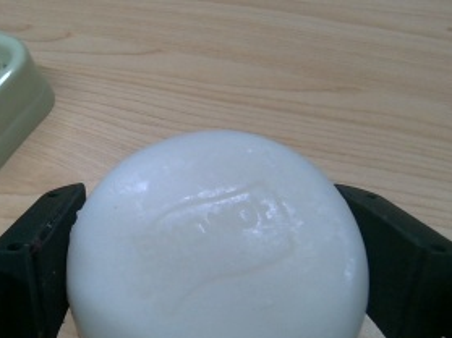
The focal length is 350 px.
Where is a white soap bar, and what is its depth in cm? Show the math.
Position in the image: (217, 280)
Endpoints: (68, 259), (365, 259)
Apparent span = 365 − 68 = 297 px
Physical span ≈ 6.4 cm
Depth = focal length × physical span / apparent span = 350 × 6.4 / 297 = 7.5 cm
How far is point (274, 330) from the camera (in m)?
0.066
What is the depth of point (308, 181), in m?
0.079
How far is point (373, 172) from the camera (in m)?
0.159
